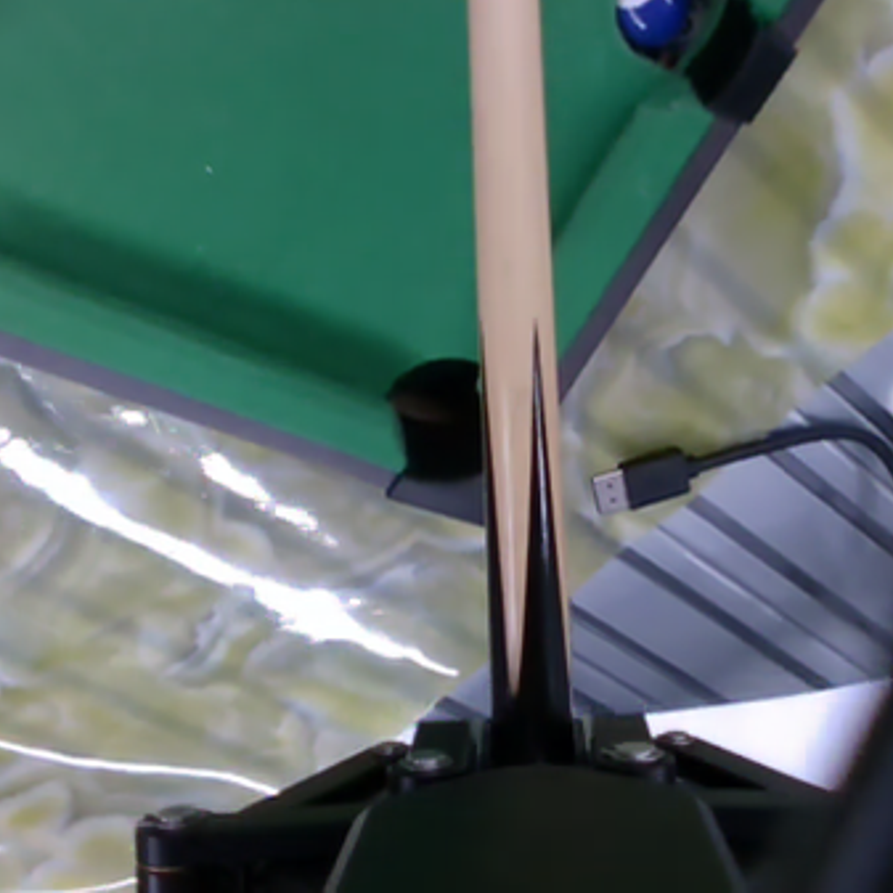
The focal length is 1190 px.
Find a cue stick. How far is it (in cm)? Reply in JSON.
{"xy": [525, 491], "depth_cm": 16.4}
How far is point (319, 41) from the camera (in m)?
0.324
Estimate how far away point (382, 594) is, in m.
0.528
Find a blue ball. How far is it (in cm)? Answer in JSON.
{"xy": [655, 1], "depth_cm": 33.2}
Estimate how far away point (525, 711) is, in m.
0.160
